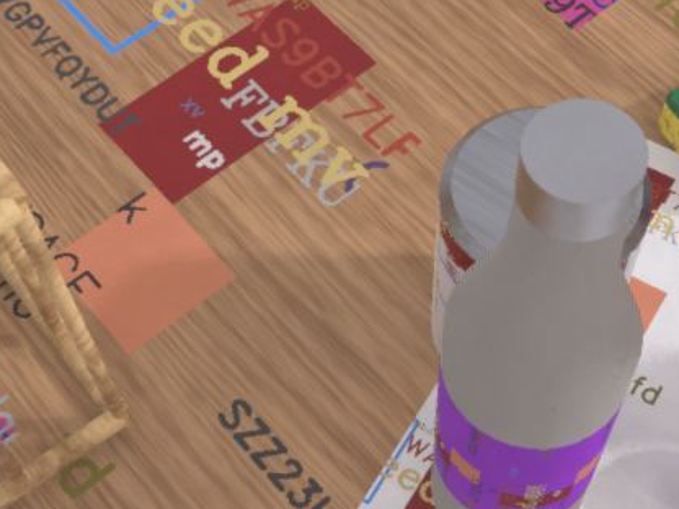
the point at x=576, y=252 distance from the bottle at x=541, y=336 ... 40mm
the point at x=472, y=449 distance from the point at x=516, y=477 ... 18mm
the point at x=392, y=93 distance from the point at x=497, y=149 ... 160mm
